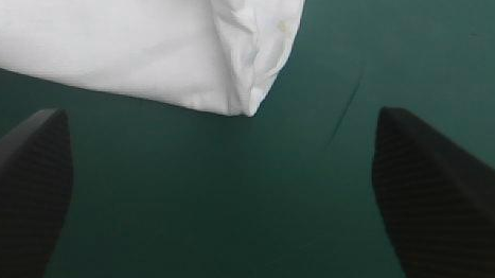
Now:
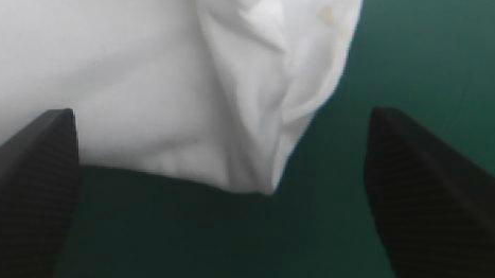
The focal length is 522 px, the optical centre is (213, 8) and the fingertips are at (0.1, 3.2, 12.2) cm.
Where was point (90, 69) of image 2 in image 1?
[160, 46]
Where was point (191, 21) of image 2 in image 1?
[211, 23]
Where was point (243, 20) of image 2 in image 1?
[233, 16]
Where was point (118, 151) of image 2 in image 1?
[171, 92]
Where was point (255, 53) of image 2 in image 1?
[240, 34]
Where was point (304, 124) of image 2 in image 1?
[270, 82]
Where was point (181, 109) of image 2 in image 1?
[204, 71]
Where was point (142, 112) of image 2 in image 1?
[184, 71]
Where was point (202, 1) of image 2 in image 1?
[217, 12]
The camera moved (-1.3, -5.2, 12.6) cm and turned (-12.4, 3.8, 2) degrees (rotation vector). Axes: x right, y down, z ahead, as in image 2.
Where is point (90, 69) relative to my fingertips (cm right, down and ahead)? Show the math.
In image 1: (160, 46)
Lens distortion: small
Corrected for the turn = (160, 46) rotated by (12.4, -3.8, -2) degrees = (123, -65)
Disparity in y = -65 - 69 = -134 px
Pixels from centre = -65 - 8 = -73 px
Depth = (focal length * move down - pixels from centre * move ahead) / disparity = (522 * (-5.2) - (-73) * 12.6) / (-134) = (-2714.4 - (-919.8)) / (-134) = -1794.6 / (-134) = 13.4 cm
Right of the camera = (x - centre x) * depth / focal length = (90 - 213) * 13.4 / 522 = -3.2 cm
Down from the camera = (y - centre y) * depth / focal length = (69 - 8) * 13.4 / 522 = 1.6 cm
Offset = (right, down, depth) - fingertips = (-3.2, 1.6, 13.4) - (0.1, 3.2, 12.2) = (-3.3, -1.6, 1.2) cm
Between the fingers? no
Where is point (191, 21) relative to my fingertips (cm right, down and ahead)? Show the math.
In image 1: (211, 23)
Lens distortion: small
Corrected for the turn = (211, 23) rotated by (12.4, -3.8, -2) degrees = (174, -91)
Disparity in y = -91 - 21 = -112 px
Pixels from centre = -91 - 8 = -99 px
Depth = (focal length * move down - pixels from centre * move ahead) / disparity = (522 * (-5.2) - (-99) * 12.6) / (-112) = (-2714.4 - (-1247.4)) / (-112) = -1467 / (-112) = 13.1 cm
Right of the camera = (x - centre x) * depth / focal length = (191 - 213) * 13.1 / 522 = -0.6 cm
Down from the camera = (y - centre y) * depth / focal length = (21 - 8) * 13.1 / 522 = 0.3 cm
Offset = (right, down, depth) - fingertips = (-0.6, 0.3, 13.1) - (0.1, 3.2, 12.2) = (-0.7, -2.9, 0.9) cm
Between the fingers? no
